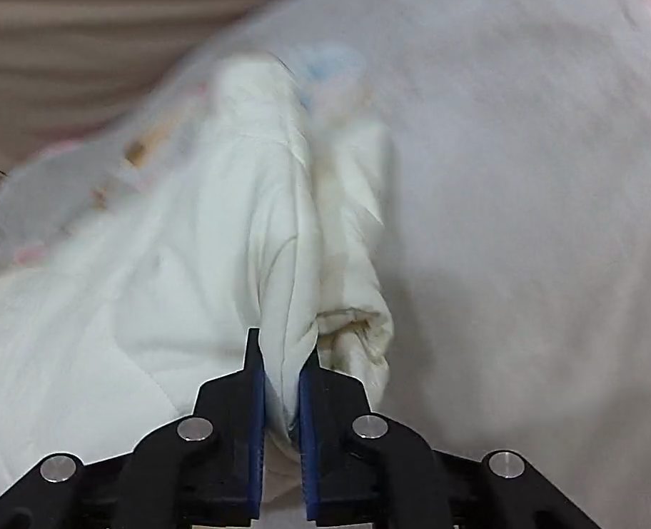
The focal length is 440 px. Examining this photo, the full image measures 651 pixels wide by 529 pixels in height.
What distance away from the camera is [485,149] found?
0.283m

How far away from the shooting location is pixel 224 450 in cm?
7.5

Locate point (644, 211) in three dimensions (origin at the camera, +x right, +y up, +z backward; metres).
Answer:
(0.176, 0.025, -0.193)

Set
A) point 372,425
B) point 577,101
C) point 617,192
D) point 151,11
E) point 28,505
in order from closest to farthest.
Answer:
1. point 28,505
2. point 372,425
3. point 617,192
4. point 577,101
5. point 151,11

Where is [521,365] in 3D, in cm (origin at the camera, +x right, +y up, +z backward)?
(9.4, -4.9, -19.2)

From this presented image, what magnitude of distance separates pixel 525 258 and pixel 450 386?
0.265 ft

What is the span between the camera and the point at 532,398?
0.579 feet

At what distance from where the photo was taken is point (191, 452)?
0.070 m

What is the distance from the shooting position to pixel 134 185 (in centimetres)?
50.0

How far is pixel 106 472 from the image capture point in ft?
0.218

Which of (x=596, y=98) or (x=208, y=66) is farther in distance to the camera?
(x=208, y=66)

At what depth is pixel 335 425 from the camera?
8.3 cm

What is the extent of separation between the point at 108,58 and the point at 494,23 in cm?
56.8

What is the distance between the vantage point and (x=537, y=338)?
0.642 ft

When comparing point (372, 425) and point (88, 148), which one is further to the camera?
point (88, 148)

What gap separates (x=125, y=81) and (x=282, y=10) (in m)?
0.289

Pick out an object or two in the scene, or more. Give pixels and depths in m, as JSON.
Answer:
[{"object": "bedspread", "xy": [598, 218], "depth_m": 0.210}]

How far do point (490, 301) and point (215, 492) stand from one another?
0.191m
